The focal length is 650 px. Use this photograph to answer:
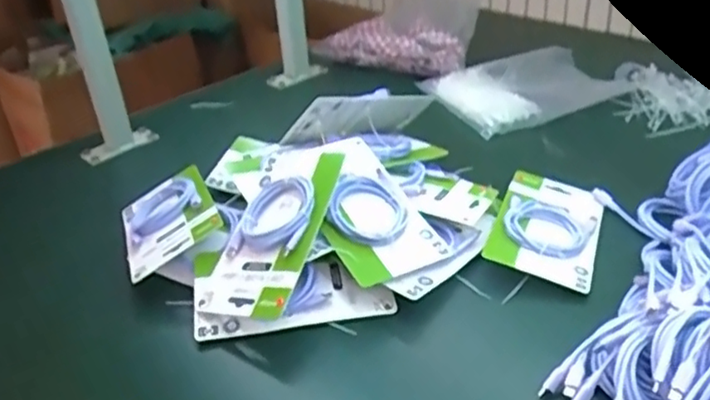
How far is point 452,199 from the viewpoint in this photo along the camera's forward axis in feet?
2.165

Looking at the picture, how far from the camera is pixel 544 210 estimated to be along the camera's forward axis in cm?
66.6

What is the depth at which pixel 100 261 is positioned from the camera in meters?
1.112

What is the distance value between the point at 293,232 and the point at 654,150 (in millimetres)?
492

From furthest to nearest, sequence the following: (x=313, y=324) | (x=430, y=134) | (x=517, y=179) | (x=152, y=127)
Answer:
(x=152, y=127)
(x=430, y=134)
(x=517, y=179)
(x=313, y=324)

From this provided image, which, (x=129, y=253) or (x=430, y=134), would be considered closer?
(x=129, y=253)

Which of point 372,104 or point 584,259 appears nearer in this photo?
point 584,259

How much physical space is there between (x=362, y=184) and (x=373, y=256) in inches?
3.02

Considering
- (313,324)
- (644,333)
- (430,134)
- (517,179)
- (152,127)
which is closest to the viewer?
(644,333)

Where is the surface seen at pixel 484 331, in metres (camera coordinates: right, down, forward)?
(0.123, 0.124, 0.614)

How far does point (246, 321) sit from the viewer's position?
562 millimetres

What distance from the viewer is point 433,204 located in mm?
644

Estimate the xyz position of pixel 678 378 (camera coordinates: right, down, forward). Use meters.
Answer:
(0.212, 0.117, 0.426)

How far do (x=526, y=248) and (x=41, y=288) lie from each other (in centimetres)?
89.9

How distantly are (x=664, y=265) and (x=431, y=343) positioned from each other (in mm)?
212

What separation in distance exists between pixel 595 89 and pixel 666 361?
53.9 centimetres

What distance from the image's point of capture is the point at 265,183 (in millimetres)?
630

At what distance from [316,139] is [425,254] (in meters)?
0.208

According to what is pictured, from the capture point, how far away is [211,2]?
1879mm

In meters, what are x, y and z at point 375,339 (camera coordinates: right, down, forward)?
(0.018, 0.125, 0.583)

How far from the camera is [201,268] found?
0.608m

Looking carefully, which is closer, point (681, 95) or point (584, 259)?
point (584, 259)

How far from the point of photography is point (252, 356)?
0.577 meters
